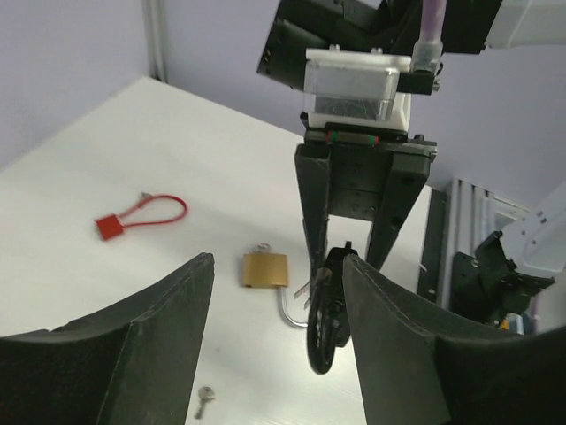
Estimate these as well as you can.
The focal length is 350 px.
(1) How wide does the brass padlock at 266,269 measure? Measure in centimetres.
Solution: 7
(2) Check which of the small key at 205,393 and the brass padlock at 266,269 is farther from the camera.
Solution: brass padlock
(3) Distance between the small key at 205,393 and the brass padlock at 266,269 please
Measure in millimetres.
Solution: 180
